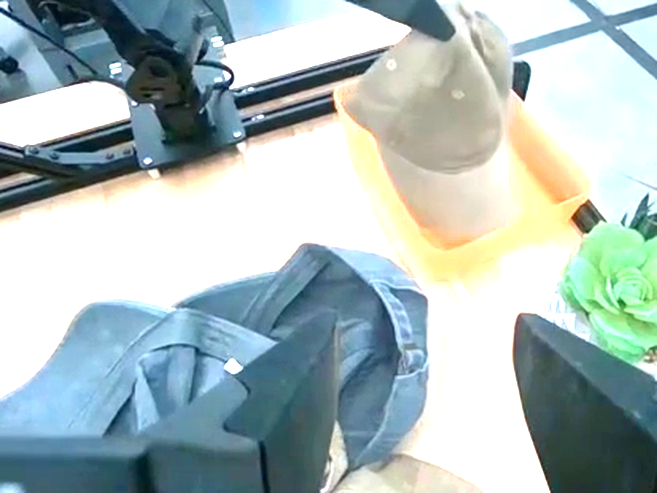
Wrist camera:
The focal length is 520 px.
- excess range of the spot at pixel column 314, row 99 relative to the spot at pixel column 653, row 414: 62.4 cm
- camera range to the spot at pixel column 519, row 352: 9.8 cm
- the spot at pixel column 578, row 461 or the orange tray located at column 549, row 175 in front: the spot at pixel column 578, row 461
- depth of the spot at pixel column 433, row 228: 53.8 cm
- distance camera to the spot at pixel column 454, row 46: 41.9 cm
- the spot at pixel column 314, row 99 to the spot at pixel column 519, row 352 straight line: 62.5 cm
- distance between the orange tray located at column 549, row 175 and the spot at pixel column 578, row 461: 52.4 cm
